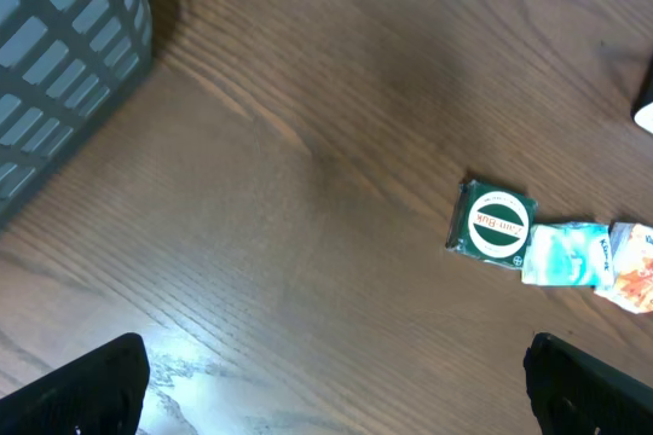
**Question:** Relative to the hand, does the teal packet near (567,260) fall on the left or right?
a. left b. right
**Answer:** b

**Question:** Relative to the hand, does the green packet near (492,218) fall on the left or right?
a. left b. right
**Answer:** b

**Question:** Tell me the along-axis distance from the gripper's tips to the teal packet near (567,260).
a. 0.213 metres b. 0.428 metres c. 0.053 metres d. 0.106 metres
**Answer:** a

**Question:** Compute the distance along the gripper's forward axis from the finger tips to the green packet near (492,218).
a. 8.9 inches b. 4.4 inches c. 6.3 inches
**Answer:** a

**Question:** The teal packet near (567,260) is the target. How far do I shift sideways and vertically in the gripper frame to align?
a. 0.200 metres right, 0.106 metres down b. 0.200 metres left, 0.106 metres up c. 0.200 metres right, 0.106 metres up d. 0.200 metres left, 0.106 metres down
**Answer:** a

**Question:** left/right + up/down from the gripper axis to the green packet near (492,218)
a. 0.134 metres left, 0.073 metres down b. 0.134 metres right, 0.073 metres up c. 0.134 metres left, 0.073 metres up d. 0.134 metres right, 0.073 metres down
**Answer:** d

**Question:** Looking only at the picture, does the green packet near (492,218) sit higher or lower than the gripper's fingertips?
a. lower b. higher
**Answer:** b

